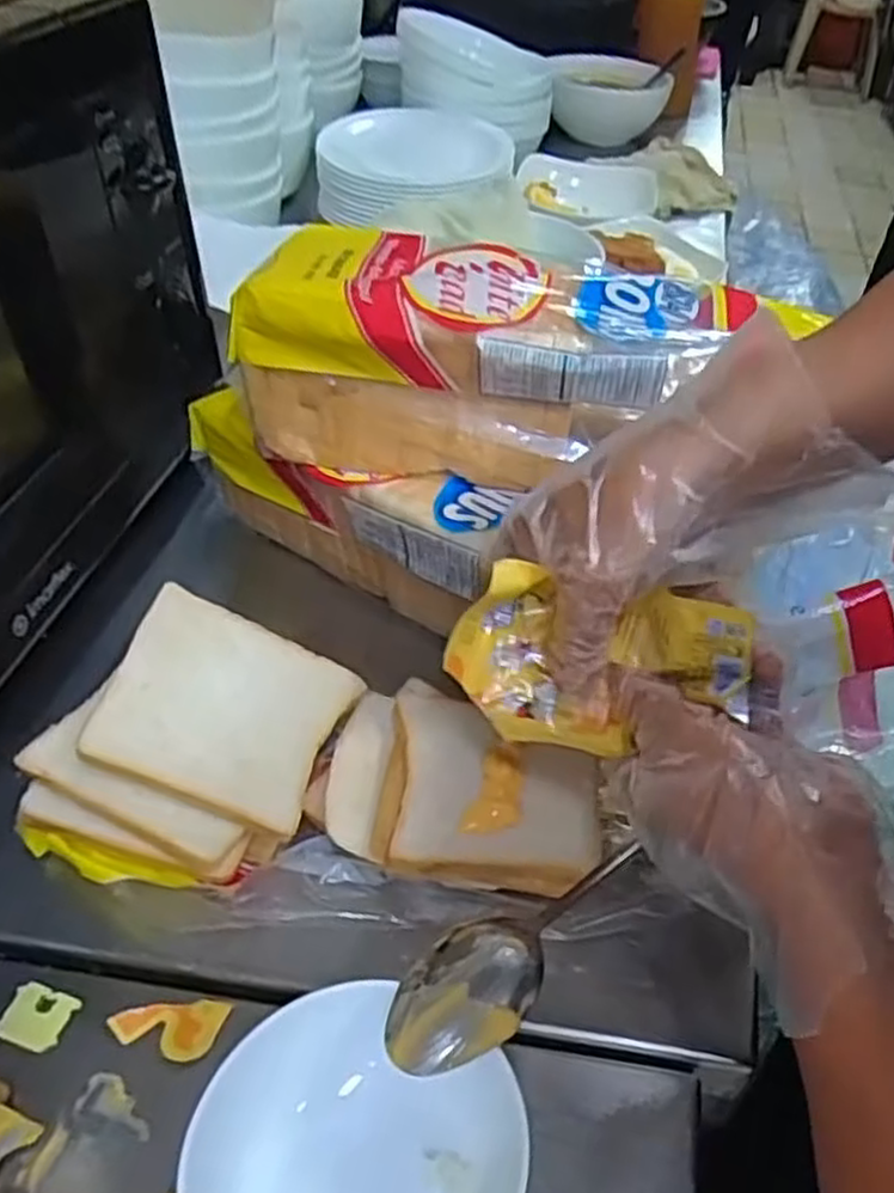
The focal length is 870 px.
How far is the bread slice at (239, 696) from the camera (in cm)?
37.4
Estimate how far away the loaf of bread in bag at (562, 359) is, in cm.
46.5
